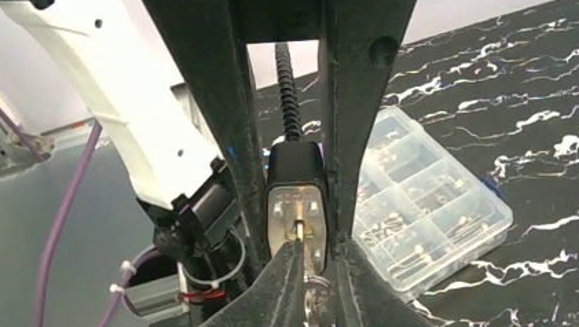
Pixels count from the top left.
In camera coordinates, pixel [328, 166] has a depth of 18.0 cm.
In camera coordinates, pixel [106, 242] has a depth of 68.2 cm.
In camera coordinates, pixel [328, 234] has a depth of 18.8 cm.
